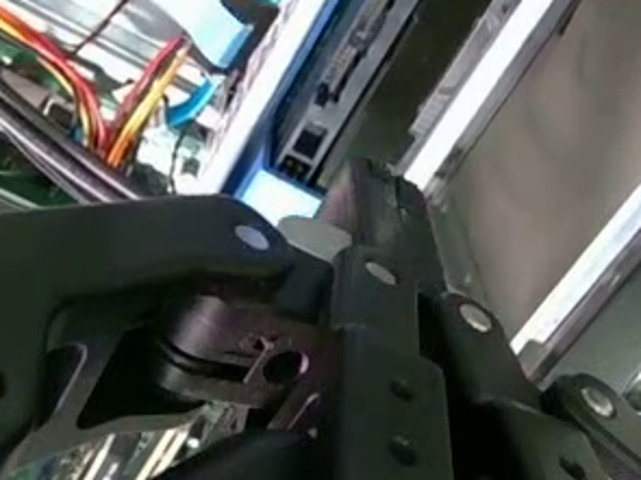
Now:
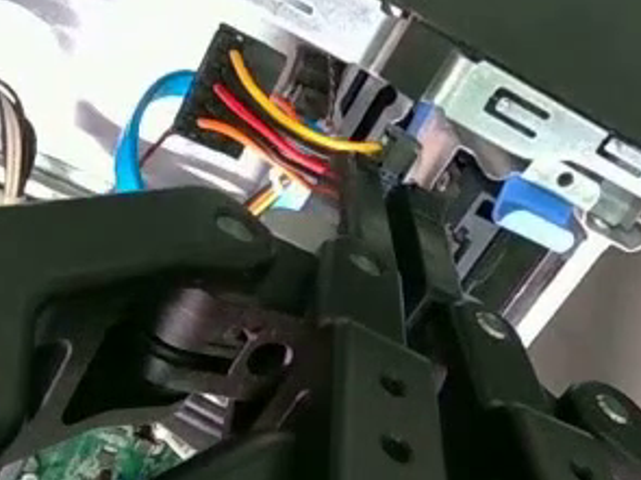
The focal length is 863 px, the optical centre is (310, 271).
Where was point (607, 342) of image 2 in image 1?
[605, 152]
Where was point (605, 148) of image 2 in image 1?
out of view
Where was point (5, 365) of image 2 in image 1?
on the gripper
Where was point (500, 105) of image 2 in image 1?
out of view
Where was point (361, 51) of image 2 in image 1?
out of view
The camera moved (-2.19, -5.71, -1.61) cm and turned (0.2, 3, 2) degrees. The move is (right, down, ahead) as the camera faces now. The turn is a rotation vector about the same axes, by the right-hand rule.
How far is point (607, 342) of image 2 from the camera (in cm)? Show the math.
Match in image 1: (605, 152)
Lens distortion: small
Corrected for the turn = (605, 152) rotated by (-0.2, -3, -2) degrees = (551, 148)
Parallax in y = 148 - 342 = -194 px
Pixels from centre = 148 - 271 = -123 px
Depth = (focal length * move down - pixels from centre * move ahead) / parallax = (863 * (-5.71) - (-123) * (-1.61)) / (-194) = (-4927.73 - 198.03) / (-194) = -5125.76 / (-194) = 26.4 cm
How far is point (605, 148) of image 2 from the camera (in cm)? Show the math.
Match in image 1: out of view, so can't triangulate
Depth by eye ≈ 15.8 cm
